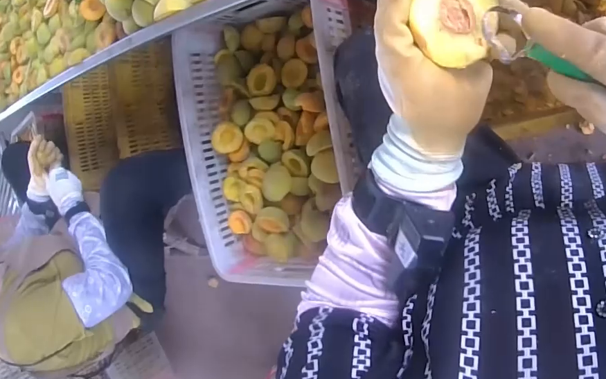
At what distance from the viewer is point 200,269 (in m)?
1.38

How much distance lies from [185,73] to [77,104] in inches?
27.38

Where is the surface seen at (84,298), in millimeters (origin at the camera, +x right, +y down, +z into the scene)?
(-472, 232, 784)

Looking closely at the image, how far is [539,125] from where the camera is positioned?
19.72 inches

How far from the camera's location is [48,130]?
1.43m

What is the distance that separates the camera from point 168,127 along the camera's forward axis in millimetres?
1253

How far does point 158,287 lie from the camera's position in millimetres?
1059

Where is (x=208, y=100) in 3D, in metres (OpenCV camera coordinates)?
(-0.218, -0.188, 0.925)

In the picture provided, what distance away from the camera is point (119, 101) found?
1047mm

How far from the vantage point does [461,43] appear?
0.23 meters

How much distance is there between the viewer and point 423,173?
0.924 ft

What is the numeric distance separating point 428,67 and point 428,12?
0.03 metres

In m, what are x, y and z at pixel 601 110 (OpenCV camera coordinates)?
(0.163, -0.041, 0.189)

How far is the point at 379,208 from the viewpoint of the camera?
0.978 feet

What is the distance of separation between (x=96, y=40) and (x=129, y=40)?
0.474 ft
